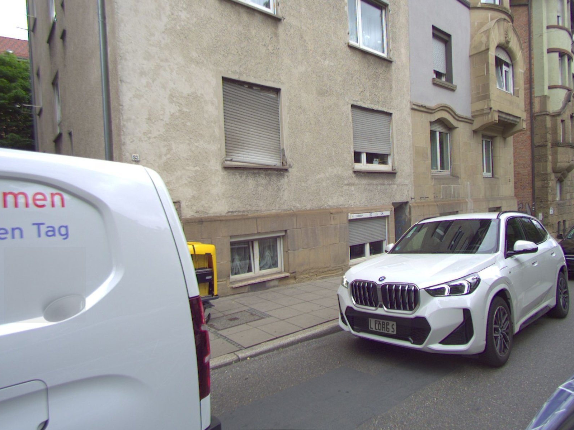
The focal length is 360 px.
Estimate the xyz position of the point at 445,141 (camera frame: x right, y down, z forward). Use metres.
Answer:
(6.12, -2.70, 13.65)

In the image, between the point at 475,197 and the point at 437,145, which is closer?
the point at 437,145

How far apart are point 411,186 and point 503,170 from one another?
7.47 meters

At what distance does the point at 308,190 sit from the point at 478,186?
9205 mm

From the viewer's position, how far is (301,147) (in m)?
8.16

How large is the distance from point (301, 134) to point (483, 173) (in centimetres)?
996

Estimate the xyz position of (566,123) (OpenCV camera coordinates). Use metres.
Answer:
(16.03, -5.02, 20.37)

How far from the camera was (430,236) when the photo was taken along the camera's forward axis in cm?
598

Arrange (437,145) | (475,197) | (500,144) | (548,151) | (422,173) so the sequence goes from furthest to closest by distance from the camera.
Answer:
(548,151) → (500,144) → (475,197) → (437,145) → (422,173)

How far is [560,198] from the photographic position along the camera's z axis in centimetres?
2114

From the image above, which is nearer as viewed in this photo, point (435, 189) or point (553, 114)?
point (435, 189)

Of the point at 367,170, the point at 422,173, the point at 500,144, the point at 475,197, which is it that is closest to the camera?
the point at 367,170

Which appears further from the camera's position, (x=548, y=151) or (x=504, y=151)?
(x=548, y=151)

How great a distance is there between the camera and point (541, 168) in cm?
2015

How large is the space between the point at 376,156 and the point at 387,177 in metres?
1.47

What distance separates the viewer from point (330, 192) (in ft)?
28.7

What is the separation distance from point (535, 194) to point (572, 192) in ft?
13.5

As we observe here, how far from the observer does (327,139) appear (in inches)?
341

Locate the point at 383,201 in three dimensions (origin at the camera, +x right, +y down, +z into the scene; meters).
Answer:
(2.78, -0.35, 10.11)

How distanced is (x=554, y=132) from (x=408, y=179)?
1506cm

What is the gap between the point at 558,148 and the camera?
20.1m

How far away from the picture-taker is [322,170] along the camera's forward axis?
28.2ft

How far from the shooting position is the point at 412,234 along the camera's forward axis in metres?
5.45
